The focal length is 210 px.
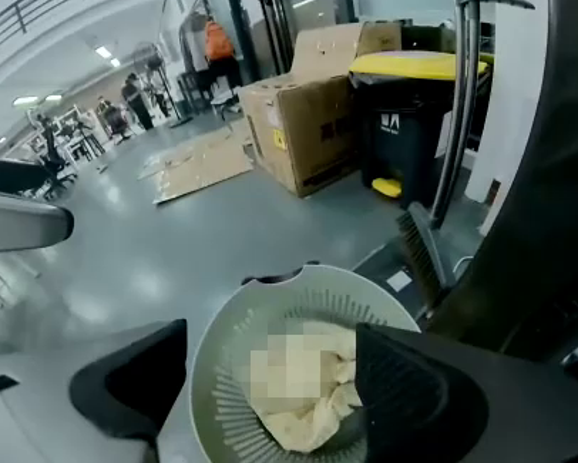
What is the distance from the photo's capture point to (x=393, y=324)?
0.32 metres

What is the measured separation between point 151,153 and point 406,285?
2730mm

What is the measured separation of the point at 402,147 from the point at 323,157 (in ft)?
1.13

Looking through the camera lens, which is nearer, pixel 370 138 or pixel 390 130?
pixel 390 130

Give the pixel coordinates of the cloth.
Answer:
(313,420)

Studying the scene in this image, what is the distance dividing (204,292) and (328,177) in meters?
0.75

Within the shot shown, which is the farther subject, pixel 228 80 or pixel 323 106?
pixel 228 80

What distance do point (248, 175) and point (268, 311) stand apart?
3.239 ft

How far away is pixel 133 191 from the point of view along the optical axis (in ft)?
4.85

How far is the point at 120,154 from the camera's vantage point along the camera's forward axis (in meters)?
2.62

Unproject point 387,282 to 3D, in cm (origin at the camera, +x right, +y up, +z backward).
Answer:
(30.6, -15.9, -63.7)

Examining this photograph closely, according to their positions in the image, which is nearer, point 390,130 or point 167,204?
point 390,130

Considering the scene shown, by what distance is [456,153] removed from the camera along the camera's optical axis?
36.5cm

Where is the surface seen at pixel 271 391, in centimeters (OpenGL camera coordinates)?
(-2.9, -32.1, -37.8)

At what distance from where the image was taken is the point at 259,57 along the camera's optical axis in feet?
6.78

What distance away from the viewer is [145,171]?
67.75 inches

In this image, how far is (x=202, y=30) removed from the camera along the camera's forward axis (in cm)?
192.0

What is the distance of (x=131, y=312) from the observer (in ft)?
2.28
